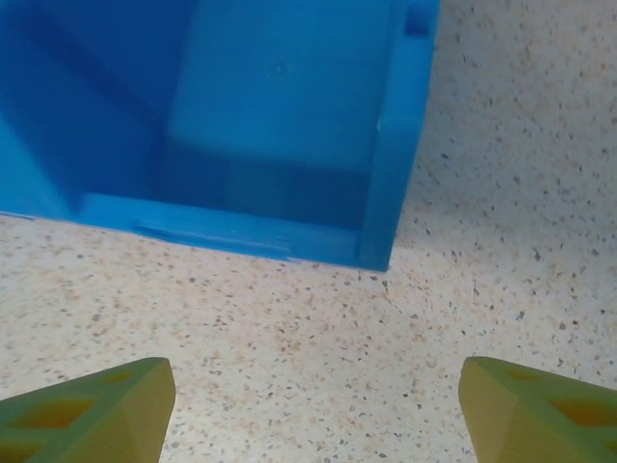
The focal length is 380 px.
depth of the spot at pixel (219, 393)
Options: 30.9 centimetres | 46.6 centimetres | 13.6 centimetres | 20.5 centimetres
20.5 centimetres
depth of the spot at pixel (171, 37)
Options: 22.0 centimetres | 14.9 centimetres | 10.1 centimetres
22.0 centimetres
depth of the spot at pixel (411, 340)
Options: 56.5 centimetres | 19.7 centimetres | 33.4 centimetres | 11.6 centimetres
19.7 centimetres
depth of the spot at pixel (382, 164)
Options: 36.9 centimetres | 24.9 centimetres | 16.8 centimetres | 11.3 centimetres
11.3 centimetres
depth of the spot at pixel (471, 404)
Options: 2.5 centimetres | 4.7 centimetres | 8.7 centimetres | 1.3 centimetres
8.7 centimetres
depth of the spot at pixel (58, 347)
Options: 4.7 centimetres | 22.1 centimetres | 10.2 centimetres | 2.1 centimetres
22.1 centimetres
